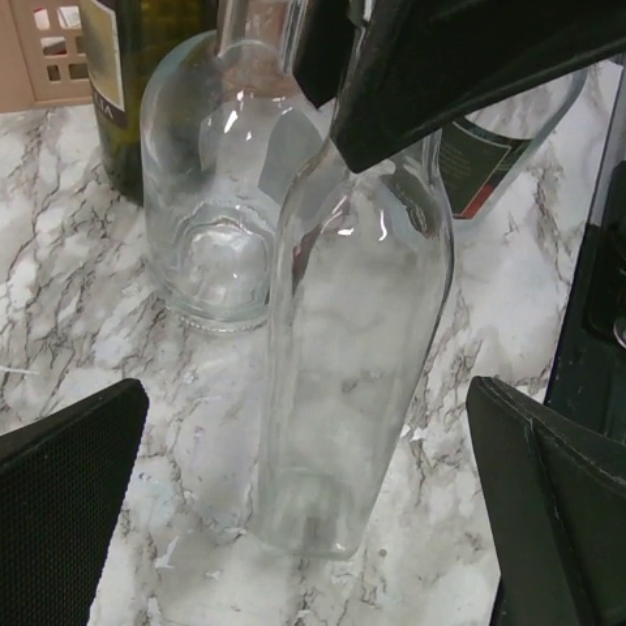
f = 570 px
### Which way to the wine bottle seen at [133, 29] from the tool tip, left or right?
The answer is left.

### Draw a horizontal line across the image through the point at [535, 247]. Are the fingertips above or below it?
The fingertips appear below the point at [535, 247] in the image.

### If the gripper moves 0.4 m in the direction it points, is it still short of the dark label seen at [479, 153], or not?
No.

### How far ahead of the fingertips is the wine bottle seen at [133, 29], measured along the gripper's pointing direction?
Roughly 0.189 m.

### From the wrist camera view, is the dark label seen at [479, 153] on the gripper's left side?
No.

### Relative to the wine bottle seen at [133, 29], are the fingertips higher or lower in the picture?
The fingertips are lower in the picture.

